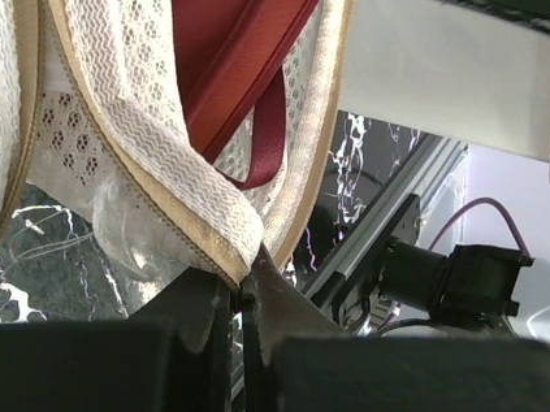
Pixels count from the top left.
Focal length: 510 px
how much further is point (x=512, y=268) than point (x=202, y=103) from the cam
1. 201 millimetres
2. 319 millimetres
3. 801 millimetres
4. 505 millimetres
2.
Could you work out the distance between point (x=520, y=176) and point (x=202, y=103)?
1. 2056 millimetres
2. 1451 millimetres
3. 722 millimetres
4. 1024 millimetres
3.
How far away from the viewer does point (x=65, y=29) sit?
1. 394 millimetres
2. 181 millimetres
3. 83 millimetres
3.
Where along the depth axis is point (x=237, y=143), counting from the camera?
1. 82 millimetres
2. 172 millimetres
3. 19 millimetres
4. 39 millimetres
2.
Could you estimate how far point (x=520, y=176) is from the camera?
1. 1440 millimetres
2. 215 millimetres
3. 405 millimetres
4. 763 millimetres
4.
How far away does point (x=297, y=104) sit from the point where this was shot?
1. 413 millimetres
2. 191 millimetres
2.
